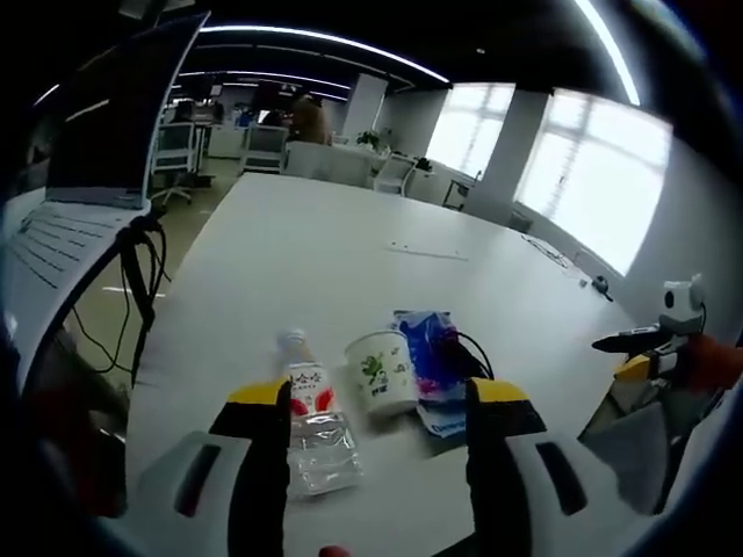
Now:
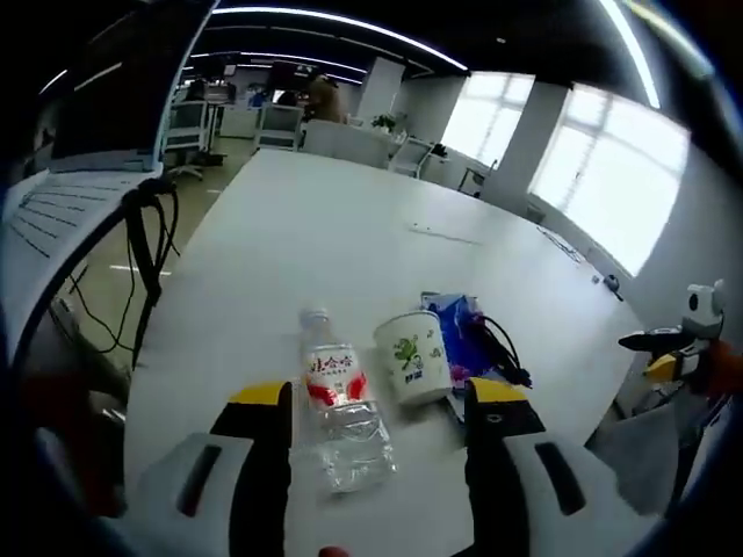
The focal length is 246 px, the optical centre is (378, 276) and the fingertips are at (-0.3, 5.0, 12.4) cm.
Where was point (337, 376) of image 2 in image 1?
[307, 390]
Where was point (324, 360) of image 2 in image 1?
[296, 376]
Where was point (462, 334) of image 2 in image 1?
[432, 349]
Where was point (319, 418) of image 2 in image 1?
[293, 427]
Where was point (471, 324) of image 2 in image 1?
[443, 339]
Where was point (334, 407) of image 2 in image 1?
[305, 418]
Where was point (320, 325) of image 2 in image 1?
[295, 346]
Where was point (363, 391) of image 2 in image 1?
[331, 404]
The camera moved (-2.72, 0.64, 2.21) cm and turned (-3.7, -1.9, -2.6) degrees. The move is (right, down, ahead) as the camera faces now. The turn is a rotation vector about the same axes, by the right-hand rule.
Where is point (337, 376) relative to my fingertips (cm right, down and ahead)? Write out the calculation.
Match in image 1: (307, 390)
Lens distortion: too large to triangulate
Estimated depth ≈ 17.2 cm
Right of the camera ≈ -3.1 cm
Down from the camera ≈ 7.5 cm
Offset = (right, down, depth) - fingertips = (-3.1, 7.5, 17.2) - (-0.3, 5.0, 12.4) = (-2.8, 2.5, 4.8) cm
Between the fingers? no
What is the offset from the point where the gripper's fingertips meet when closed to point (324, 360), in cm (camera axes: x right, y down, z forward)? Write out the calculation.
Match in image 1: (296, 376)
Lens distortion: too large to triangulate
Estimated depth ≈ 18.1 cm
Right of the camera ≈ -4.2 cm
Down from the camera ≈ 6.5 cm
Offset = (right, down, depth) - fingertips = (-4.2, 6.5, 18.1) - (-0.3, 5.0, 12.4) = (-3.9, 1.5, 5.7) cm
Between the fingers? no
